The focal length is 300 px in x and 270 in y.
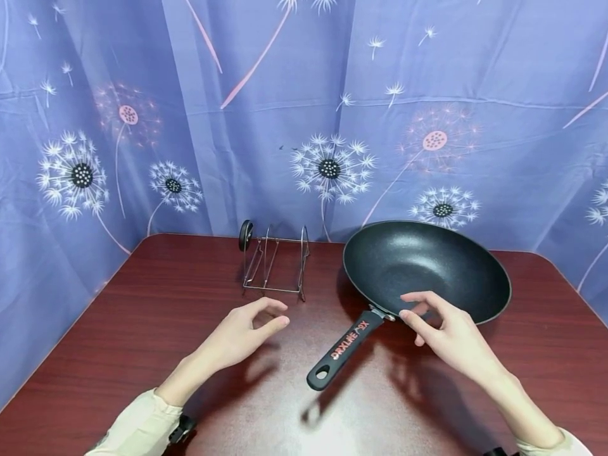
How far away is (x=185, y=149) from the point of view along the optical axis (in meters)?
0.621

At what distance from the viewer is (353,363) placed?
1.688 ft

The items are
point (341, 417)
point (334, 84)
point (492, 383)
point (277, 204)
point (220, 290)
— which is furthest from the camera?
point (277, 204)

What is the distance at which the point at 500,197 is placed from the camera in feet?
2.111

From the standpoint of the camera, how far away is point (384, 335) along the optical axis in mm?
551

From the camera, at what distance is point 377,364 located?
19.92 inches

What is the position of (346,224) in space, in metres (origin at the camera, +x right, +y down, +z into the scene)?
(0.102, -0.009, 0.733)

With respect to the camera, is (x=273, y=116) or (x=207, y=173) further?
(x=207, y=173)

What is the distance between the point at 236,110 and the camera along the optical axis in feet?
1.811

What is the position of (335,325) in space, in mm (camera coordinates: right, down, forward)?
(59, 207, 575)

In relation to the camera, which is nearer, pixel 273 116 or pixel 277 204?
pixel 273 116

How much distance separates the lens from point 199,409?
0.440 m

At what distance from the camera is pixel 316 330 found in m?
0.564

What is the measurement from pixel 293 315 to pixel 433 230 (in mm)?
388

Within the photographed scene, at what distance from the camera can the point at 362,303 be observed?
612 millimetres

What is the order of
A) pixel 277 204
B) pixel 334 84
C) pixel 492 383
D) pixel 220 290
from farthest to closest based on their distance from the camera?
pixel 277 204, pixel 220 290, pixel 334 84, pixel 492 383

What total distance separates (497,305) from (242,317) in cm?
45.6

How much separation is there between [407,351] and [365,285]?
6.34 inches

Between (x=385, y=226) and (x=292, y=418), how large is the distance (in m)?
0.475

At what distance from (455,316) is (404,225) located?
1.166 feet

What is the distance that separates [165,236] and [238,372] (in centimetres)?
46.4

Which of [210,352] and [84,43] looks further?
[84,43]

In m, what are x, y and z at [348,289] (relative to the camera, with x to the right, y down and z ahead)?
(0.093, 0.145, 0.644)
